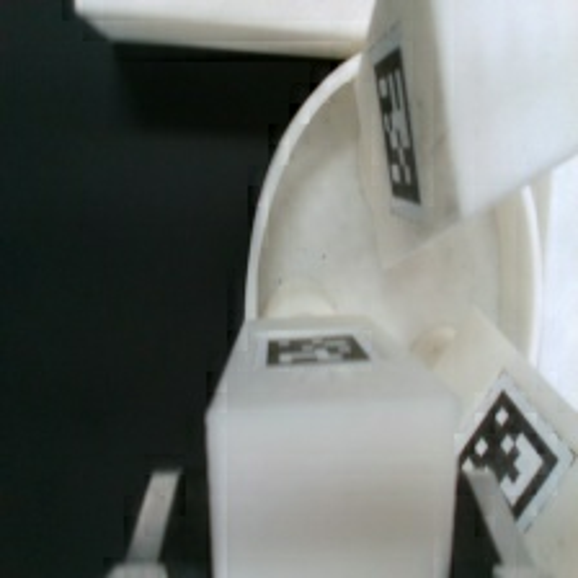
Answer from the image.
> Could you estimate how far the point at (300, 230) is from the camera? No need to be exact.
6 inches
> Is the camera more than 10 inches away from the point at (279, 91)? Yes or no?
no
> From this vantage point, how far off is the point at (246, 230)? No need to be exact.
6 inches
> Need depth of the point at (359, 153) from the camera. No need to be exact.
6 inches
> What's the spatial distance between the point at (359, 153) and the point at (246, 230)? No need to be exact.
2 inches
